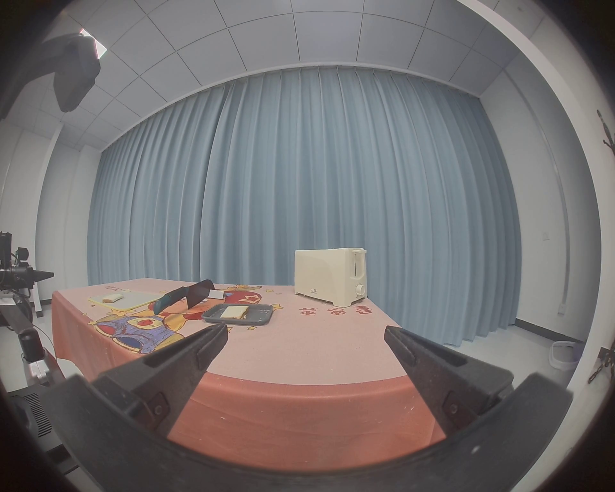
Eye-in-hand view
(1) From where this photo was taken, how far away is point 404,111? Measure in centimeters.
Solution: 117.8
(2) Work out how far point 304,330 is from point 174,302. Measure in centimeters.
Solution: 30.5
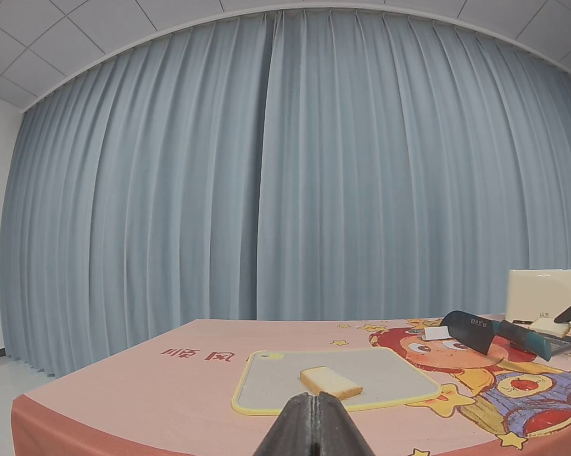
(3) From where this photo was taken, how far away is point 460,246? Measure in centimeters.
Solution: 111.4
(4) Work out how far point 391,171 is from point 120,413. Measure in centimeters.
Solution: 139.3
